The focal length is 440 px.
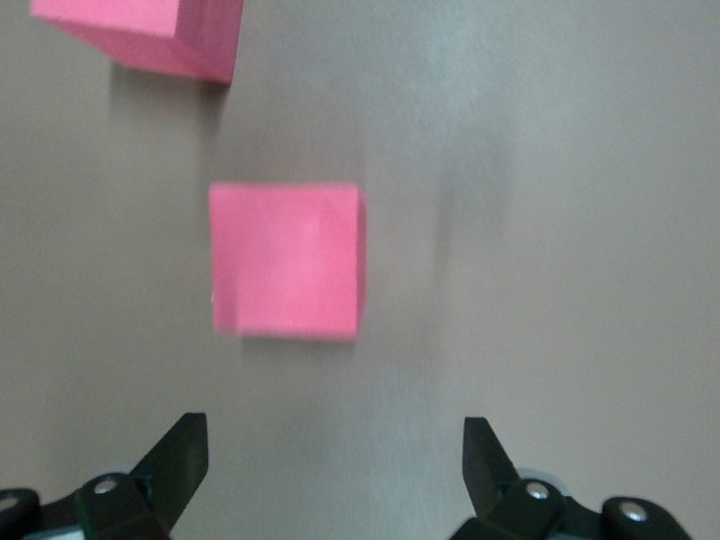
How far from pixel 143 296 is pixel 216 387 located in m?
0.07

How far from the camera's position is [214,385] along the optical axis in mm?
245

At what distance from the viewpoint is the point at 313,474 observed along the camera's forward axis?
0.25m

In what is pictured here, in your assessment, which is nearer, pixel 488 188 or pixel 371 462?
pixel 488 188

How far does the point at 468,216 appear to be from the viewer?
22.4 cm

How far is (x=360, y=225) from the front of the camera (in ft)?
0.59

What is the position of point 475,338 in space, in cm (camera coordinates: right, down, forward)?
(5.9, 3.4, 23.2)

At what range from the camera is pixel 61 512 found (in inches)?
3.97

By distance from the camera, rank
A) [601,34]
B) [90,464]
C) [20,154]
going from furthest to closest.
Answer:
[90,464]
[20,154]
[601,34]

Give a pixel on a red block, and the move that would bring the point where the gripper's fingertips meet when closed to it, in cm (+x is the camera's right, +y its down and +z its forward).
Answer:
(286, 261), offset (-2.0, -6.7, 0.8)

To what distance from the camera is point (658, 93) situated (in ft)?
0.69

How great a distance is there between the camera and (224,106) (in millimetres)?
225

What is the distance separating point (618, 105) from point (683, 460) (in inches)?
7.48

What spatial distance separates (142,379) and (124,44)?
0.565 feet

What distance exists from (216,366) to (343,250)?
4.74 inches

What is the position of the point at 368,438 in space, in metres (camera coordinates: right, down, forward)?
(0.003, 0.091, 0.243)

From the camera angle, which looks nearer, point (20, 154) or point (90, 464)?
point (20, 154)

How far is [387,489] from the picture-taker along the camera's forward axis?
0.806ft
